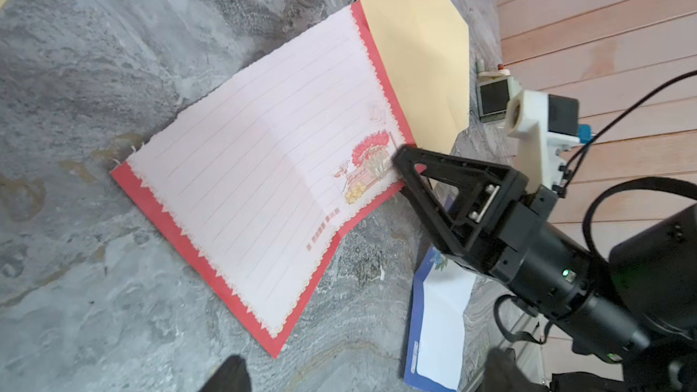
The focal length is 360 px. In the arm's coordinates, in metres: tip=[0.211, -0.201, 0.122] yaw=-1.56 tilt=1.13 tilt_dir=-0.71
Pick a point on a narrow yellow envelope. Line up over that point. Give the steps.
Narrow yellow envelope: at (417, 25)
Going straight down, the gripper lands at: (167, 330)
Error right in the image ≈ 0.228 m
Error up in the image ≈ 0.268 m
Image right, in the arm's axes = (cos(yaw), sin(yaw)) = (cos(-1.56), sin(-1.56)) = (0.011, -1.000)
Image up, in the arm's axes = (-sin(yaw), cos(yaw)) = (1.000, 0.011)
Move = error right × image right + error up × image up = 0.228 × (0.011, -1.000) + 0.268 × (1.000, 0.011) = (0.271, -0.225) m
Goal = tip + move = (0.211, -0.201) + (0.271, -0.225) = (0.482, -0.426) m
Distance to move = √(0.271² + (-0.225)²) = 0.352 m
Lined up before moving (within 0.02 m)? 0.352 ≥ 0.02, so no
